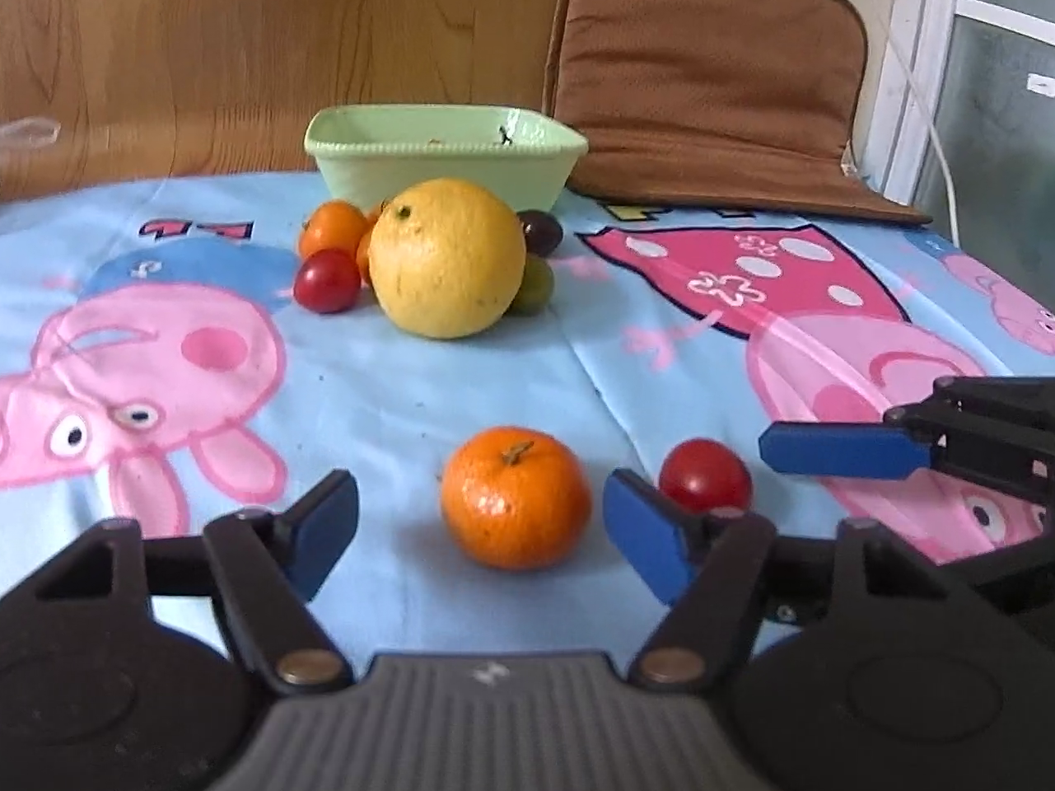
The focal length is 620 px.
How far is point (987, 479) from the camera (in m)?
0.130
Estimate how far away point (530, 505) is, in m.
0.147
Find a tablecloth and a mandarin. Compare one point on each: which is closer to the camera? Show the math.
Tablecloth: pixel (392, 374), depth: about 23.1 cm
Mandarin: pixel (515, 497), depth: about 14.8 cm
Comparison: 14.8 < 23.1
Closer to the camera: mandarin
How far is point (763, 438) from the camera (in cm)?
18.6
